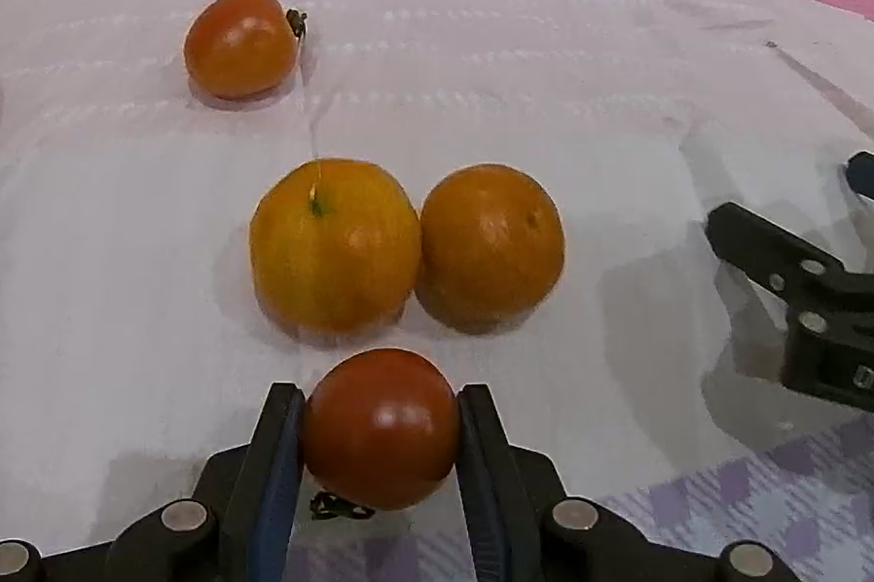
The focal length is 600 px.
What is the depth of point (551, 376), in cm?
14.6
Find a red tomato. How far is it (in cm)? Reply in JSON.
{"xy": [381, 442], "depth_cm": 10.0}
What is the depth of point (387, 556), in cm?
12.2
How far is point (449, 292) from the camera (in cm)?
13.7
